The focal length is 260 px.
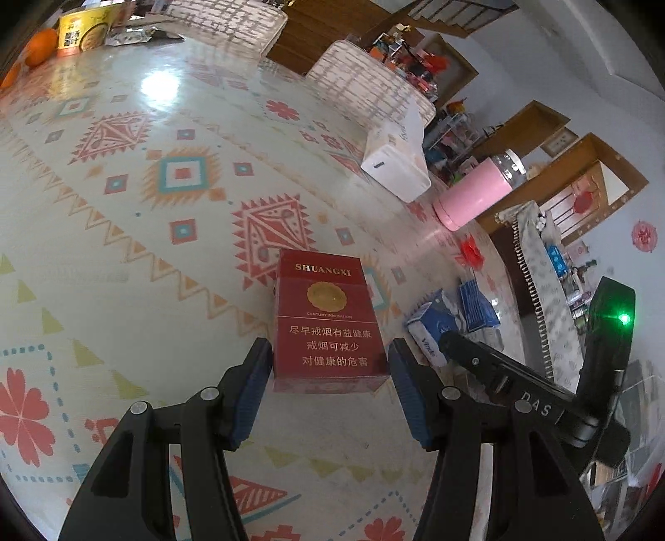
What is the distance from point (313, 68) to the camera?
61.9 centimetres

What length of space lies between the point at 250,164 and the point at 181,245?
11.2cm

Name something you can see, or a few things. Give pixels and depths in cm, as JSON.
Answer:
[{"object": "red pack", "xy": [328, 328], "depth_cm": 12.5}, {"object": "patterned table", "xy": [124, 217], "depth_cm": 12.6}]

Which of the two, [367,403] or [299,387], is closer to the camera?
[299,387]

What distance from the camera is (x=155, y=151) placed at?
0.16 meters

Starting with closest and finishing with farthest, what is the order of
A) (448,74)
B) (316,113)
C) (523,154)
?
(316,113) < (523,154) < (448,74)

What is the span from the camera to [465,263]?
406mm

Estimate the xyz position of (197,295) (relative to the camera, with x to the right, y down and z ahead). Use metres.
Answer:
(-0.080, 0.011, 0.138)

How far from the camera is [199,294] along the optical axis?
0.458 ft

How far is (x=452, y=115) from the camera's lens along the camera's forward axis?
3.10 meters

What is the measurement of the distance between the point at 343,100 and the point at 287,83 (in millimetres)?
397

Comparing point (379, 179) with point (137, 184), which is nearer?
point (137, 184)

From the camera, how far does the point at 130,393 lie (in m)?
0.09

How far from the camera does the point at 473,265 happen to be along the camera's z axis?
42.1 cm

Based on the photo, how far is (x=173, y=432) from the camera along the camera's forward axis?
0.06m

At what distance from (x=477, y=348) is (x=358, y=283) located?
0.335ft

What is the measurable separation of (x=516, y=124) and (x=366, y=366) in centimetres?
415.2

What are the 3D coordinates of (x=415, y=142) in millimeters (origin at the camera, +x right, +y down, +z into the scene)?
(122, -196, 320)
